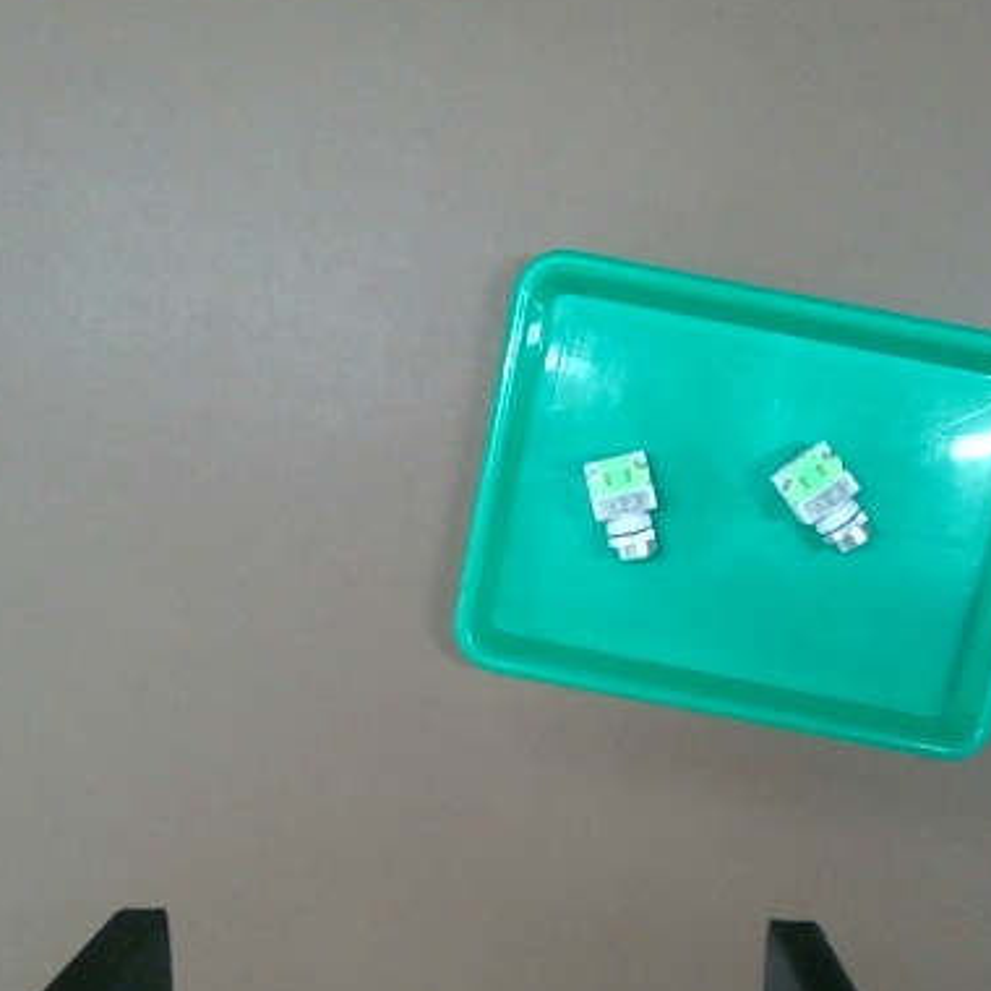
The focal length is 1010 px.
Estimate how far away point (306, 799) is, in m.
0.667
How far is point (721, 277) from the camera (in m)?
0.603
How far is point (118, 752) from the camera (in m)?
0.667
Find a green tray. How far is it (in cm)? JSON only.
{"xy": [885, 640], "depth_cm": 63.2}
